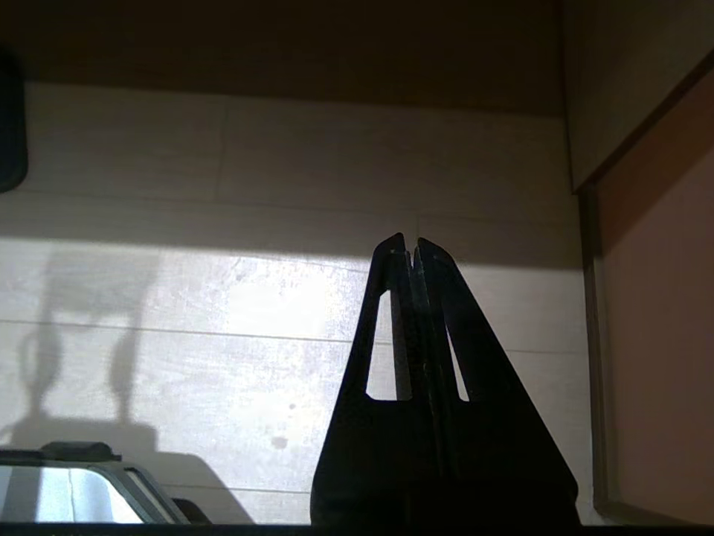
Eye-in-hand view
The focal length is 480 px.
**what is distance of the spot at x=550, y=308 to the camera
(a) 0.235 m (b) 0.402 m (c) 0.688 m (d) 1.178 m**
(c)

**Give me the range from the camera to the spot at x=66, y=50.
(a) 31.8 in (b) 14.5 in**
(a)

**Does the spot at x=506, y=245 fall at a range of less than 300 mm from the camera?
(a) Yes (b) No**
(b)

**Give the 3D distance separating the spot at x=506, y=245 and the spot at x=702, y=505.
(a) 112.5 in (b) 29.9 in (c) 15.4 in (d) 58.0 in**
(c)

